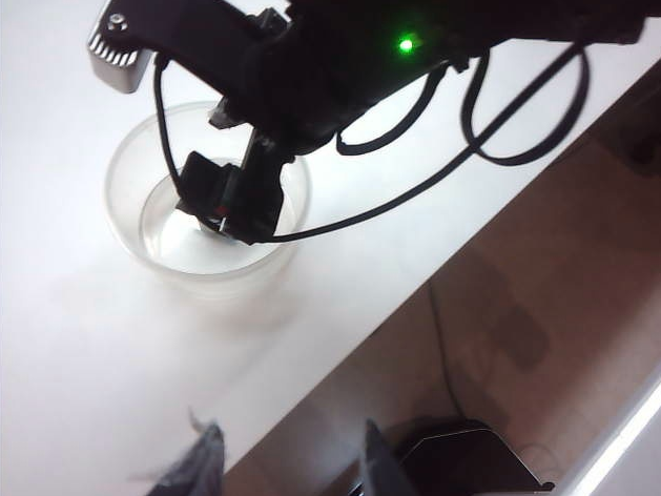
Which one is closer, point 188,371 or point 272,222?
point 272,222

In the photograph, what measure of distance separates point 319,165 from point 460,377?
2.720 feet

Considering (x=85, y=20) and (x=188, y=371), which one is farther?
(x=85, y=20)

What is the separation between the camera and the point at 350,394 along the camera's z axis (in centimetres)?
108.6

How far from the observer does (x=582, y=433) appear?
1.12m

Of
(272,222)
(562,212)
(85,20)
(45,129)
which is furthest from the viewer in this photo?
(562,212)

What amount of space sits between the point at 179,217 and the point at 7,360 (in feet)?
0.57

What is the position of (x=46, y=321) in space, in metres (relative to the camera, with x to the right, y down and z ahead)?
(-0.229, 0.059, 0.393)

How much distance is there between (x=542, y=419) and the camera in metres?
1.12

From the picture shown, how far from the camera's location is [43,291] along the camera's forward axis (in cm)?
40.1

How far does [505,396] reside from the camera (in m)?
1.13

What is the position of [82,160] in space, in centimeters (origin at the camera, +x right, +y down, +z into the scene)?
(-22.9, -8.1, 44.8)

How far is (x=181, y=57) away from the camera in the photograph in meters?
0.25

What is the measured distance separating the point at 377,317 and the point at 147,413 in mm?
202

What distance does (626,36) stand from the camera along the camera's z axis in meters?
0.17

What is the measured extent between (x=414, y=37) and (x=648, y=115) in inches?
65.13

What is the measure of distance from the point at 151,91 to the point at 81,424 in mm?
312

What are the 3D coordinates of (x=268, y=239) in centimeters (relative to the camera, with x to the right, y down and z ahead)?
(-3.8, -0.5, 29.1)

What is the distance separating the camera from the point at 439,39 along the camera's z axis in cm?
19.4

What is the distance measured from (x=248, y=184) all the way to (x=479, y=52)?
0.441 ft

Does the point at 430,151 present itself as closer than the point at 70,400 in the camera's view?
No

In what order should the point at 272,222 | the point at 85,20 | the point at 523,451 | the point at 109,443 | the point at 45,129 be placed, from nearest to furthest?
the point at 272,222
the point at 109,443
the point at 45,129
the point at 85,20
the point at 523,451

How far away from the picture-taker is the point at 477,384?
1.13 metres
